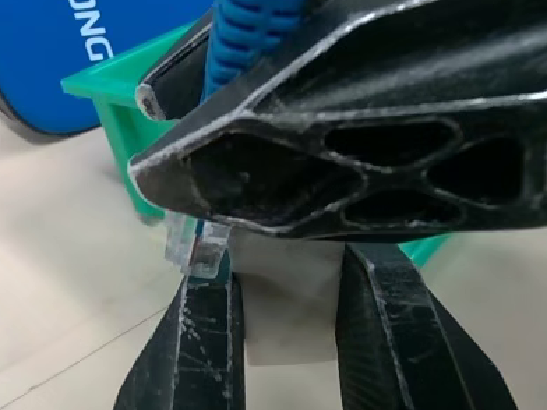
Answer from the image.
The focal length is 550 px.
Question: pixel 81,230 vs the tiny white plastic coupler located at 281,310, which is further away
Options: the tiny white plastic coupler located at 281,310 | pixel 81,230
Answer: pixel 81,230

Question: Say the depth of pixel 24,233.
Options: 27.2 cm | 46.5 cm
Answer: 27.2 cm

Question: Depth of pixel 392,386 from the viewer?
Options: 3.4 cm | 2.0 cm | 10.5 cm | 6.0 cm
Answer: 6.0 cm

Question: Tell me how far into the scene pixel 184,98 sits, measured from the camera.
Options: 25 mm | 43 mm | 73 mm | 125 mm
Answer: 73 mm

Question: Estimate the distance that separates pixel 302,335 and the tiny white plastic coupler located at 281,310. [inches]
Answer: 0.3 in

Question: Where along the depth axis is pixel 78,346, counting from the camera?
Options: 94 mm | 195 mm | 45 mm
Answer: 195 mm

